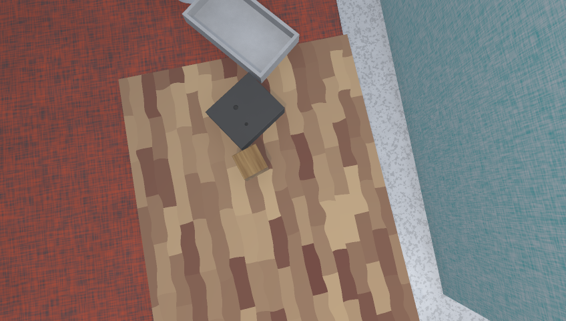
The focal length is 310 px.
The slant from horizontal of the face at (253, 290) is 0 deg.
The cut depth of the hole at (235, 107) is 0.5 centimeters.
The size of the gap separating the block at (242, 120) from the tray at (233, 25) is 0.5 centimeters.
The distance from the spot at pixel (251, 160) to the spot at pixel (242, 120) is 5.9 centimeters.
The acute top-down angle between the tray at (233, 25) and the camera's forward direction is 51 deg.
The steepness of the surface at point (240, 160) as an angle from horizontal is 0 deg.
